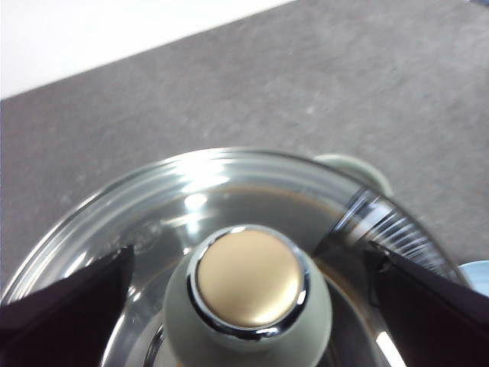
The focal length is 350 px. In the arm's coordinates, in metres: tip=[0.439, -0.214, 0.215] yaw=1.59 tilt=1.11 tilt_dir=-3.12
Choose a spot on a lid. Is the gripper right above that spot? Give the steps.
Lid: at (162, 209)
Where the gripper would land: (250, 261)
Gap right in the image: about -0.059 m
Gap up in the image: about 0.072 m
Image right, in the arm's axes = (cos(yaw), sin(yaw)) = (cos(1.59), sin(1.59)) = (-0.019, 1.000)
Image up, in the arm's axes = (-sin(yaw), cos(yaw)) = (-1.000, -0.019)
Move = gap right * image right + gap up * image up = -0.059 * (-0.019, 1.000) + 0.072 * (-1.000, -0.019) = (-0.071, -0.060) m
Goal = tip + move = (0.439, -0.214) + (-0.071, -0.060) = (0.368, -0.274) m
Distance to move = sqrt((-0.071)^2 + (-0.060)^2) = 0.093 m
Lined up (within 0.02 m)? 0.093 >= 0.02, so no
